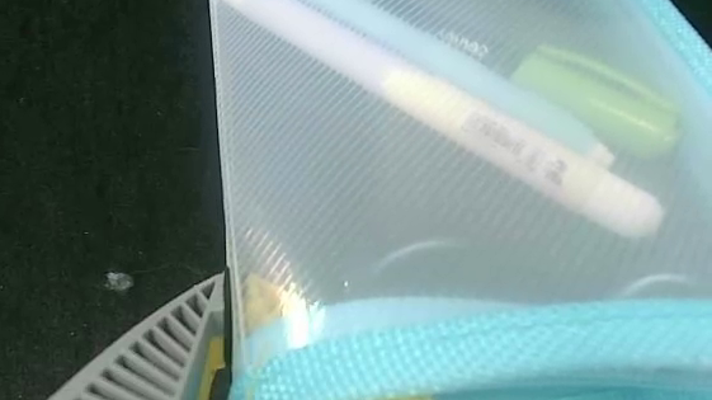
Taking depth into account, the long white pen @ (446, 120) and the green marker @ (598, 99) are 2 in apart.
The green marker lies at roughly 7 in from the camera.
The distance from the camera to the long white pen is 7 in.
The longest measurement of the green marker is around 2 in.
